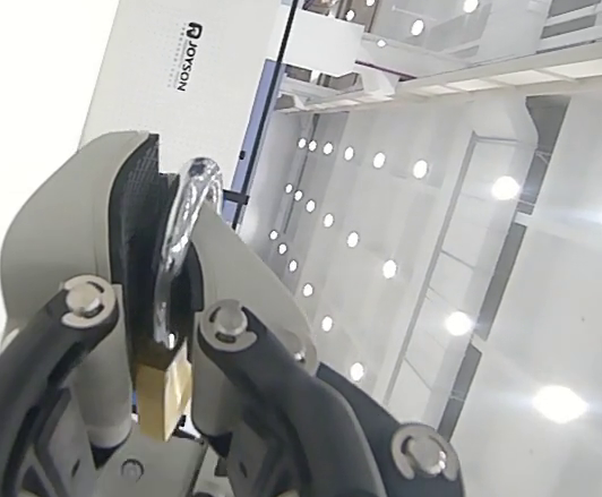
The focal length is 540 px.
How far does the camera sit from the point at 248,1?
2922 mm

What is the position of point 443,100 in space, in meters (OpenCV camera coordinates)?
(1.492, -1.582, 6.098)

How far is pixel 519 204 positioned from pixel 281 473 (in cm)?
555.6

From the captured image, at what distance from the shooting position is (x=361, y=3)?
6.60 meters

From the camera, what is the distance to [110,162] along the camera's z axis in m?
0.11

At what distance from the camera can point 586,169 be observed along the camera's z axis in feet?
15.91

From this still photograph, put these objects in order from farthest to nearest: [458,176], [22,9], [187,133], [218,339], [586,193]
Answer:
[458,176] → [586,193] → [187,133] → [22,9] → [218,339]

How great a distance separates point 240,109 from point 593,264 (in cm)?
317.5

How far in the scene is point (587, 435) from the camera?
4666 mm

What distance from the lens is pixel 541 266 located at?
199.67 inches

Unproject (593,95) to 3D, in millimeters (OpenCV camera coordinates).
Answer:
(2350, -1250, 4853)

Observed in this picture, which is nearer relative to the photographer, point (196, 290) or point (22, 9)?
point (196, 290)

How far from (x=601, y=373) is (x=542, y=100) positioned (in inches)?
90.47

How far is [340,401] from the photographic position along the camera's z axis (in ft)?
0.28

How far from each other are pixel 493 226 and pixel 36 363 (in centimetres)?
565.2

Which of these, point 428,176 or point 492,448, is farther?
point 428,176

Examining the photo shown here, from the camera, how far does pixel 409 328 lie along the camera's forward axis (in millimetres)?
6058

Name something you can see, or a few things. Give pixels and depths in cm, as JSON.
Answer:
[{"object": "padlock", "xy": [164, 395], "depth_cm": 12.2}]
